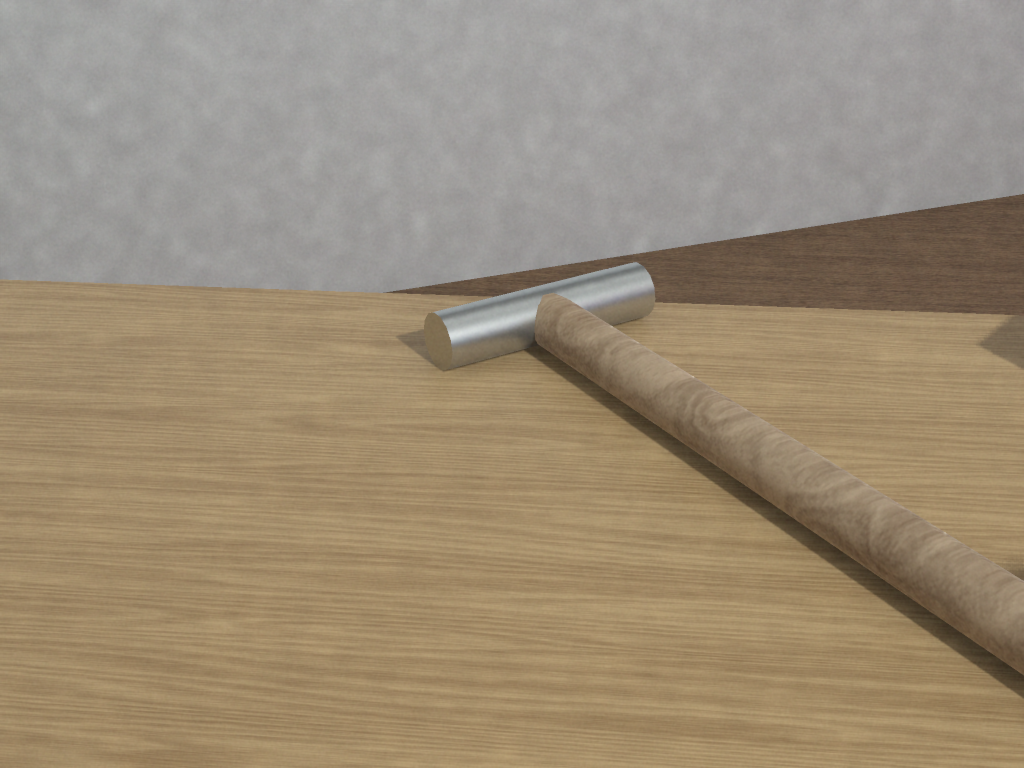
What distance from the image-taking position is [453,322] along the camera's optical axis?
0.66m

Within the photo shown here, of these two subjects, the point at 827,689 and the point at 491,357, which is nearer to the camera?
the point at 827,689

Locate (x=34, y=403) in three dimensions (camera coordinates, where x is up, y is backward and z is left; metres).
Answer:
(-0.008, -0.648, 0.207)

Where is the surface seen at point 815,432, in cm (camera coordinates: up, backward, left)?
(-2.0, -61.7, -12.5)

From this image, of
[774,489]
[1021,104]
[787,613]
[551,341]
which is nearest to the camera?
[787,613]

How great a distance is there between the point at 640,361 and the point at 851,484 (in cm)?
12.3

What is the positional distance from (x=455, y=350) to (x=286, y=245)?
7.542ft

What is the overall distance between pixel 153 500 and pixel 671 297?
246.3 cm

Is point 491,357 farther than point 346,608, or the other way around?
point 491,357

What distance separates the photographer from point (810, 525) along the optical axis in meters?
0.54

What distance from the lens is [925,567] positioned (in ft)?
1.61

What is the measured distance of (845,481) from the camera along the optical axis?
53.1cm

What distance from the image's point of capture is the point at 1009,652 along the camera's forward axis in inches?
18.25

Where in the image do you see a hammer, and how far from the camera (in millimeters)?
(738,444), 566 millimeters

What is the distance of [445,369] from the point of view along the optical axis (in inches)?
26.34

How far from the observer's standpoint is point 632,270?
707mm

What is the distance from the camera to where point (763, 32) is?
3079mm

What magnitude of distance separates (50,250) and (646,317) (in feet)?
7.32
